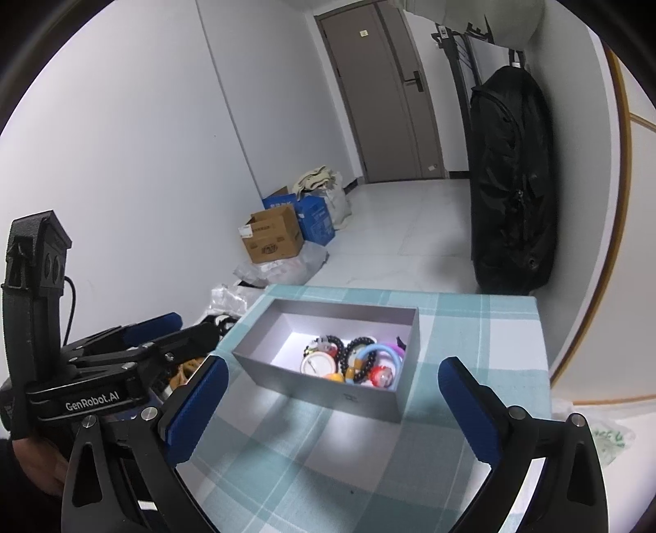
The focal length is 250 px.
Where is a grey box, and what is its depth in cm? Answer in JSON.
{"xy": [269, 352], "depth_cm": 31.1}
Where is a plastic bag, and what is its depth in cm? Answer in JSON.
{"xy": [294, 271], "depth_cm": 117.8}
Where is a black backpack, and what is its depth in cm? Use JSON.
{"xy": [511, 156], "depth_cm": 26.8}
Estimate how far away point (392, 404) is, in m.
0.184
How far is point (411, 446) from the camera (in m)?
0.182
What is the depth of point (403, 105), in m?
1.828
